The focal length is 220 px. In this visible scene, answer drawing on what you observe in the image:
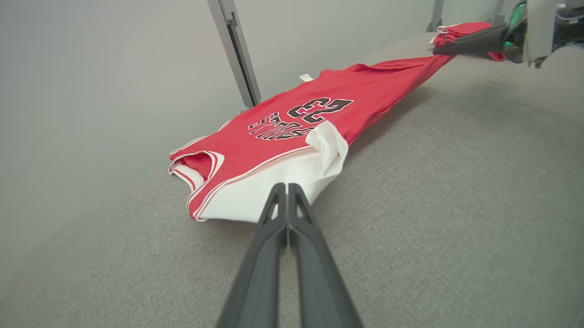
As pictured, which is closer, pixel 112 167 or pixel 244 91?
pixel 112 167

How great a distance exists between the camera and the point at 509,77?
35.0cm

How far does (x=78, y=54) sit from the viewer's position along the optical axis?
1.495 feet

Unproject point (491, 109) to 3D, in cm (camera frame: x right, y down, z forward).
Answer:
(27.8, -9.2, 30.1)

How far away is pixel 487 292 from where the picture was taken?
0.552 ft

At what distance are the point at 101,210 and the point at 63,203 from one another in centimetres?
39.4

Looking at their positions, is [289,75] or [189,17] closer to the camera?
[189,17]

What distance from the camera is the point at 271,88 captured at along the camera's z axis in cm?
76.3

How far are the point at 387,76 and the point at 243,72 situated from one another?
0.47m

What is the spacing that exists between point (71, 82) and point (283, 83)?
0.56 m

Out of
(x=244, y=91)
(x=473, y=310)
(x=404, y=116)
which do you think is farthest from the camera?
(x=244, y=91)

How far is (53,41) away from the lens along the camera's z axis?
0.42 metres

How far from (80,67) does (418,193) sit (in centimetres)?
69.3

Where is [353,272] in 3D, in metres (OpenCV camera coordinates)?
(0.053, 0.083, 0.192)

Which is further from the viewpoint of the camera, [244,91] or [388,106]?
[244,91]

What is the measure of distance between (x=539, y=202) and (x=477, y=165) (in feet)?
0.21

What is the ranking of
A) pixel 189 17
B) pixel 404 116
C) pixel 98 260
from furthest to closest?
pixel 189 17 > pixel 404 116 > pixel 98 260

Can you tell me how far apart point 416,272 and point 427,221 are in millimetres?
52

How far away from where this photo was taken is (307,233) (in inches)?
3.03

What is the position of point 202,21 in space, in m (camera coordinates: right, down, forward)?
(-0.228, -0.395, 0.557)

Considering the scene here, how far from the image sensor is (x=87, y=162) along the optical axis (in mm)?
562

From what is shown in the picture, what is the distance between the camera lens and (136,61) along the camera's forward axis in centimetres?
52.2

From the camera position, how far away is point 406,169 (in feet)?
0.83
